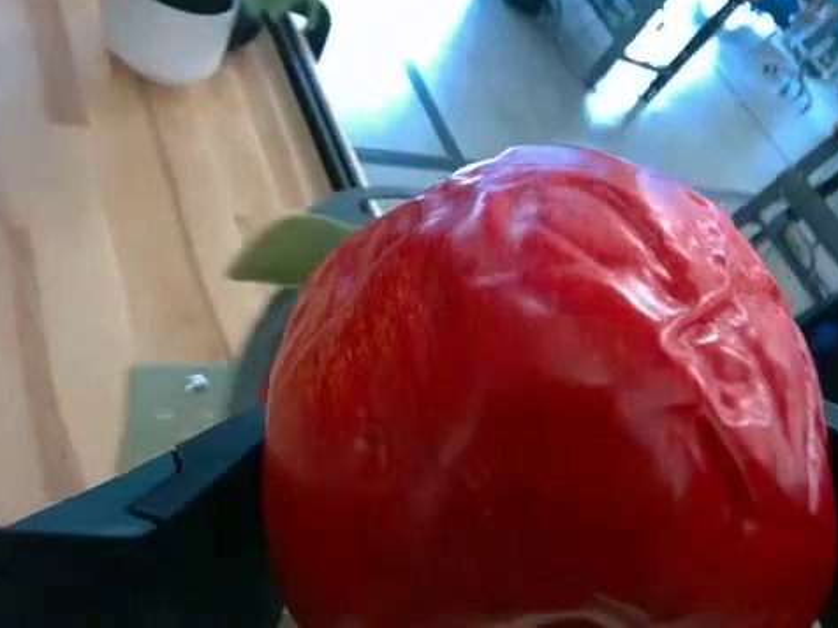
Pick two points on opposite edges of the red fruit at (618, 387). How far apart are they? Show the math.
Actual size ≈ 7.1 cm
Edge pixels: (271, 387), (817, 387)
Size in the image = 817 - 271 = 546 px
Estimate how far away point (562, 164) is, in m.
0.080
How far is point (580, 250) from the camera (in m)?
0.068
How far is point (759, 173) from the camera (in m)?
3.845
